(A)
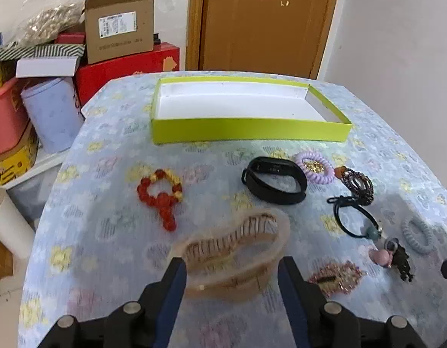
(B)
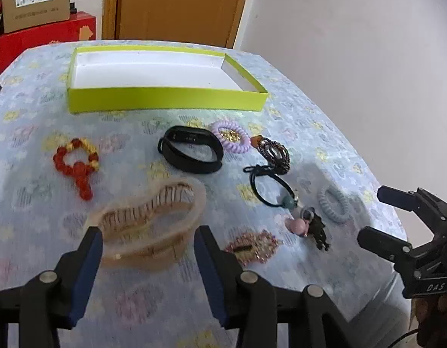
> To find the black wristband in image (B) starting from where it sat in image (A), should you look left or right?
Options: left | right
left
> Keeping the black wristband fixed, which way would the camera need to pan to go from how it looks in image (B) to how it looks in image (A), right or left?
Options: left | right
left
